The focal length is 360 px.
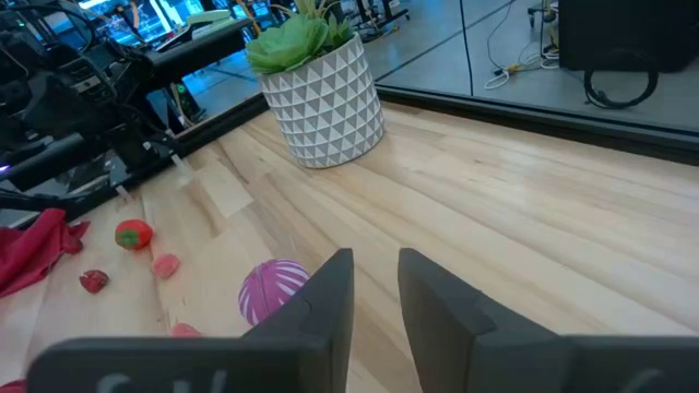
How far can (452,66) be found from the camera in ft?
9.373

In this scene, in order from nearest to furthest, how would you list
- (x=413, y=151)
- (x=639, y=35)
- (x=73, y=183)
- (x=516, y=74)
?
(x=413, y=151) < (x=73, y=183) < (x=639, y=35) < (x=516, y=74)

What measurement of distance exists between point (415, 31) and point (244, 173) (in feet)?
13.148

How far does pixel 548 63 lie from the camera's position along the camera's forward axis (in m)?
2.315

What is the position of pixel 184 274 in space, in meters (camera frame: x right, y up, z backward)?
(-0.170, -0.080, -0.368)

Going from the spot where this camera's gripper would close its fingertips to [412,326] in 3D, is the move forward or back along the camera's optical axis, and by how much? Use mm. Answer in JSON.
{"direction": "back", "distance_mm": 18}

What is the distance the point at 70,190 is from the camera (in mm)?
688

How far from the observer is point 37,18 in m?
0.462

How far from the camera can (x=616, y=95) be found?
179.0cm

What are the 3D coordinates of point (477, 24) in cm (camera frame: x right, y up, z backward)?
(128.6, 170.5, -344.7)

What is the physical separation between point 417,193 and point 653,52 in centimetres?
217.6

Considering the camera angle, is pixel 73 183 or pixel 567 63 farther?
pixel 567 63

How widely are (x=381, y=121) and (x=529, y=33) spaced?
3.016 m

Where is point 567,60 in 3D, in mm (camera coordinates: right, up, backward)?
(1312, 820, -2085)

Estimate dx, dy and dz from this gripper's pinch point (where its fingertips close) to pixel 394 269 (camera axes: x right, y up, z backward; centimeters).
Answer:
(2.7, -3.6, -16.7)

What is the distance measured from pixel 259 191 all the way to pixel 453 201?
25.1 cm

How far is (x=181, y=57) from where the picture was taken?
0.905 metres

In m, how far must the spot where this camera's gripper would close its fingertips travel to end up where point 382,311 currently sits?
0.154

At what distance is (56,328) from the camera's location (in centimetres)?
37.2

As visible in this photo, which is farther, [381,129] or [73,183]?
[73,183]

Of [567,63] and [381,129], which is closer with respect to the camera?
[381,129]

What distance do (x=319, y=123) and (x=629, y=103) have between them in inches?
76.55

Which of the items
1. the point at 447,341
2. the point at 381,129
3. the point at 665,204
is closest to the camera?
the point at 447,341

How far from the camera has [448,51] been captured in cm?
312.2

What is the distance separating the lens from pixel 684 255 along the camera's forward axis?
0.207 m

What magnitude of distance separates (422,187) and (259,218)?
7.29 inches

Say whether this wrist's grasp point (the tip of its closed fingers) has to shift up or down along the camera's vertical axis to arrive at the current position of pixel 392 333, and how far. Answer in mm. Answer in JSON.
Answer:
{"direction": "down", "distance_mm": 71}
